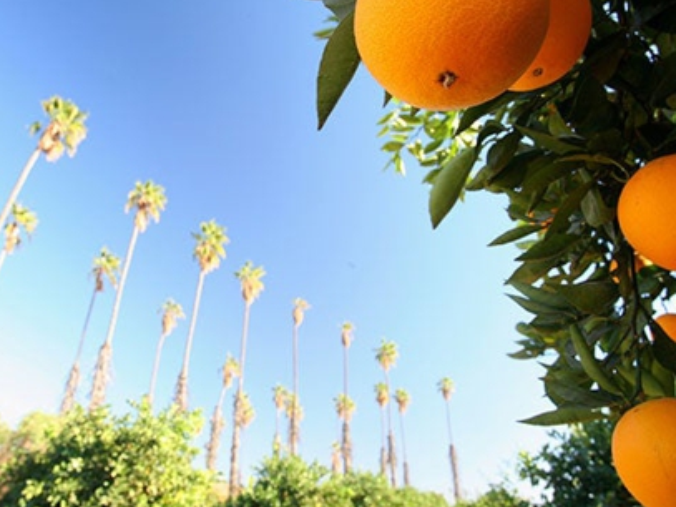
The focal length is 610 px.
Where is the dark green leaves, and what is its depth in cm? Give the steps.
Pixel: (336, 68)
Edges: (319, 127), (351, 14)
Size in the image = sqrt((351 - 319)^2 + (127 - 14)^2) = 117 px
Physical size ≈ 5.1 cm
Depth = focal length * physical size / size in the image = 610 * 5.1 / 117 = 26.6 cm
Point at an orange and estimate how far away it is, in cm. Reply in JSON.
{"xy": [452, 14], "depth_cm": 25.1}
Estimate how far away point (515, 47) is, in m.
0.250
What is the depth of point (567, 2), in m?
0.267
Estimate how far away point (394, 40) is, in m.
0.252
